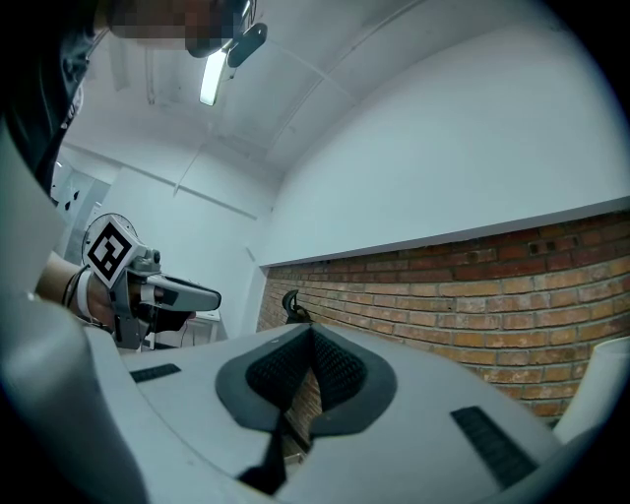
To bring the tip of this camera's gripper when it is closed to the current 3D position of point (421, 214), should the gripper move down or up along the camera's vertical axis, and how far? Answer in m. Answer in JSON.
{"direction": "up", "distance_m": 0.191}

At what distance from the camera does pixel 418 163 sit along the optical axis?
21.42 inches

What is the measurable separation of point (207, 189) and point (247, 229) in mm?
849

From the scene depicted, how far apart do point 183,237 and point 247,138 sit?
1.79m

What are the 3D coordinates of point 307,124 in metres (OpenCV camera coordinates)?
(-0.080, -1.695, 1.674)

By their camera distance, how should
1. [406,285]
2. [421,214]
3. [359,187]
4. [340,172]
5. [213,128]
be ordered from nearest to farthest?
[421,214]
[406,285]
[359,187]
[340,172]
[213,128]

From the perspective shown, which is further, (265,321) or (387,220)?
(265,321)

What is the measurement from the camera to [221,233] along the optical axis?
73.43 inches

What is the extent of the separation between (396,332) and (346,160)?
3.851ft

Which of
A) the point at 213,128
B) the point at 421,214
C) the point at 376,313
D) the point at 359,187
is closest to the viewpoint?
the point at 421,214

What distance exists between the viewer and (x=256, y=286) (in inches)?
77.80

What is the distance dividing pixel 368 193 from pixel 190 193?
2.25 metres

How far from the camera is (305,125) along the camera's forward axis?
1.69 metres

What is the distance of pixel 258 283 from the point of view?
1997mm

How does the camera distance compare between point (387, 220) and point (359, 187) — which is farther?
point (359, 187)

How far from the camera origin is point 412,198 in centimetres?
54.0

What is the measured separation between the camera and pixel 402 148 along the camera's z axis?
2.100 feet

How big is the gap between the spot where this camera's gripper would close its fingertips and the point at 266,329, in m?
1.78

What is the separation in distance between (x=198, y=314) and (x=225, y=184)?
181.5 cm

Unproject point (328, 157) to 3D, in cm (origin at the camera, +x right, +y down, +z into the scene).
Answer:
(14.7, -93.3, 135.8)

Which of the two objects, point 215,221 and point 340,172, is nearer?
point 340,172

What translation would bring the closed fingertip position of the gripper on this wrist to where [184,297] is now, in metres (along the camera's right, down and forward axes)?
(-0.143, 0.003, 0.032)

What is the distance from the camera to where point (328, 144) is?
1.48 metres

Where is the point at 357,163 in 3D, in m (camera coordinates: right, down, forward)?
(0.303, -0.591, 0.923)

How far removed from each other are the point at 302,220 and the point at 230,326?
1.67m

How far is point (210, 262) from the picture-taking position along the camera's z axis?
5.647ft

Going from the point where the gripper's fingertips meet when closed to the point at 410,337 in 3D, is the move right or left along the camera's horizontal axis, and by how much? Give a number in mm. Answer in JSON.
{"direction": "right", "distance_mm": 405}
